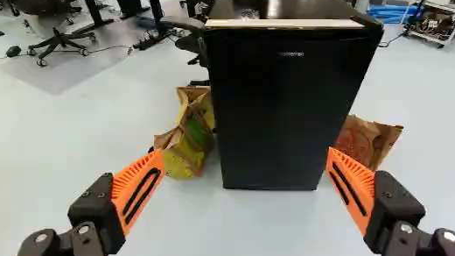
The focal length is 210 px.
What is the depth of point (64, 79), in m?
1.80
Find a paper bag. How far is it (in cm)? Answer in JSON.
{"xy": [188, 143], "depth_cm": 104.2}
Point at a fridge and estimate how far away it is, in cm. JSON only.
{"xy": [291, 110], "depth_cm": 68.4}
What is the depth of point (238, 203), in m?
0.97
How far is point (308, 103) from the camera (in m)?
0.67
